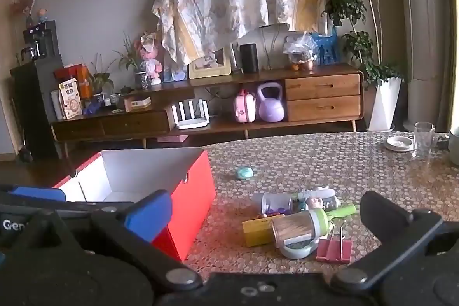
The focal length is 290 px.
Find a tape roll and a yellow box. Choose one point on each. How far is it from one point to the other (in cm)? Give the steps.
Tape roll: pixel (297, 251), depth ≈ 38.9 cm
Yellow box: pixel (256, 231), depth ≈ 42.4 cm
Gap in the image plane ≈ 6.3 cm
Depth gap = 42.4 − 38.9 = 3.5 cm
Distance = √(gap in the image plane² + depth gap²) = √(6.3² + 3.5²) = 7.2 cm
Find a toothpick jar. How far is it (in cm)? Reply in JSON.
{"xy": [299, 229], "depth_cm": 39.1}
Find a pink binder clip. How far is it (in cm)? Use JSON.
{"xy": [334, 249], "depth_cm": 38.1}
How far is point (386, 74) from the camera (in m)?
1.813
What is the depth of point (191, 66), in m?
2.130
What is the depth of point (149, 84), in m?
2.079
